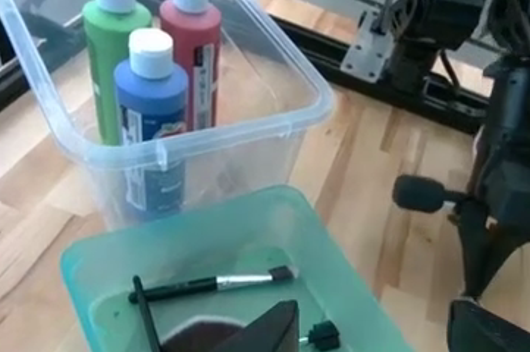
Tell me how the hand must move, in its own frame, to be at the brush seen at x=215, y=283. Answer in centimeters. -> left 11.0, down 11.7, forward 26.1
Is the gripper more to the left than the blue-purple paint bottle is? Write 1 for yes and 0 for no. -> 0
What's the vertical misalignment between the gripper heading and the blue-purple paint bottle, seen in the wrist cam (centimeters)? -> up 4.4
